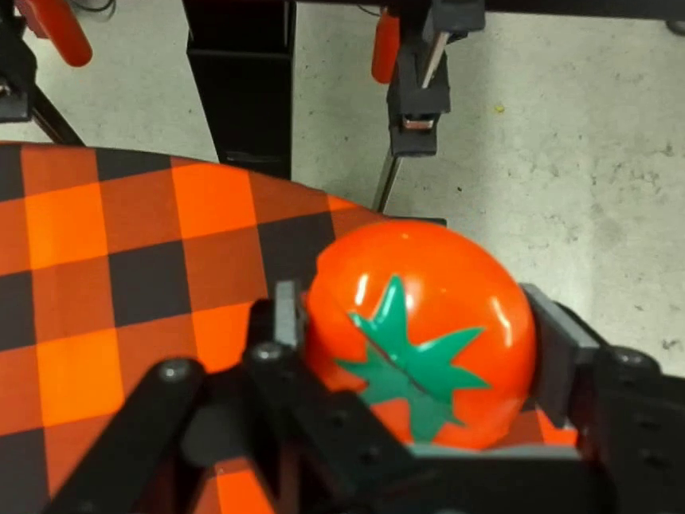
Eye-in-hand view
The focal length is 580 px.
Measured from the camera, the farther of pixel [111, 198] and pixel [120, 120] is pixel [120, 120].
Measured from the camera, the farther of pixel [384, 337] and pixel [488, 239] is pixel [488, 239].
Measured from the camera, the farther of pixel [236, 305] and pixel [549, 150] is pixel [549, 150].
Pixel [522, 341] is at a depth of 14.5cm.
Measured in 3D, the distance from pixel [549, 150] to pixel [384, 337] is 109.3cm.
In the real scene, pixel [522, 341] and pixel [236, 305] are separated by 18.4cm, point to point.
